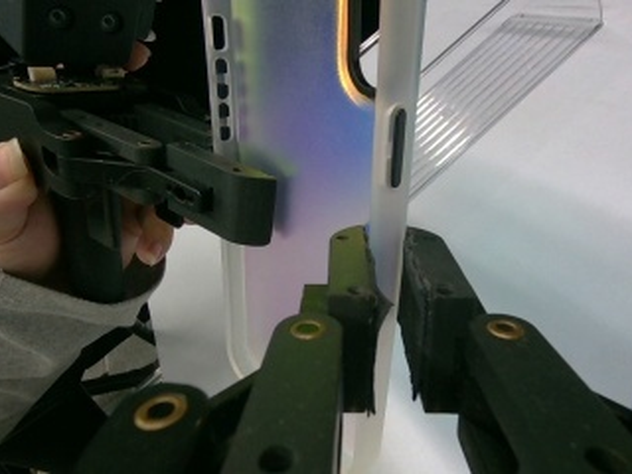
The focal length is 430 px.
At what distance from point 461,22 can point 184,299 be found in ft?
1.255

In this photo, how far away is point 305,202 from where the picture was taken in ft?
0.408

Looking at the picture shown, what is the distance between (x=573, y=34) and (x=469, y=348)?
0.351m

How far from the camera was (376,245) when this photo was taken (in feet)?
0.260

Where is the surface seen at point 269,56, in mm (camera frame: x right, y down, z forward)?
(-11, -45, 109)

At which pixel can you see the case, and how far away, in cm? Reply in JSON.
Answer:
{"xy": [299, 145], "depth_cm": 11.5}

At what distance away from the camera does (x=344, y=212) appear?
0.379 feet

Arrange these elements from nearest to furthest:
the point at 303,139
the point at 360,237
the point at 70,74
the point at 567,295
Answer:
1. the point at 360,237
2. the point at 303,139
3. the point at 70,74
4. the point at 567,295

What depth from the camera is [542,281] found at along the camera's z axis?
8.42 inches

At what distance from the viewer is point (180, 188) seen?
0.138 meters

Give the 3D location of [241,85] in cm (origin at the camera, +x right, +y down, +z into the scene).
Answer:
(-2.1, -4.4, 12.8)

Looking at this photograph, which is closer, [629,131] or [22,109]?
[22,109]

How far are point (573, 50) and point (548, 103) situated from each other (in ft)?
0.192

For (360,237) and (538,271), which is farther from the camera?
(538,271)

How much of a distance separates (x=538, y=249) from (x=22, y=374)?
0.295m

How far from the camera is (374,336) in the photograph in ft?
0.240

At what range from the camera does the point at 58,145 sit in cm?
13.7

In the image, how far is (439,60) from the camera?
405 millimetres
